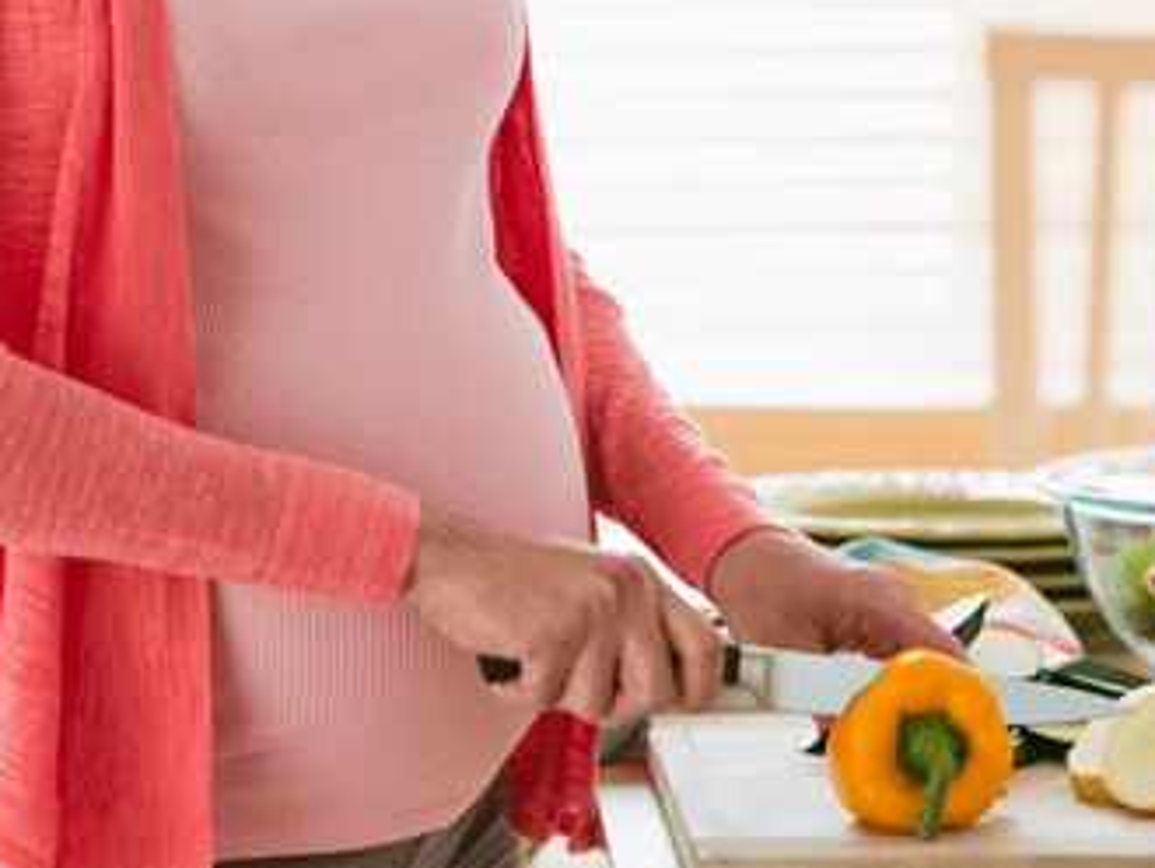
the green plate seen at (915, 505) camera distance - 5.2 feet
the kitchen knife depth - 3.9 feet
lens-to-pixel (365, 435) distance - 4.0 feet
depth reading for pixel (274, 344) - 4.0 feet
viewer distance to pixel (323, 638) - 4.0 feet
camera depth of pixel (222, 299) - 3.9 feet
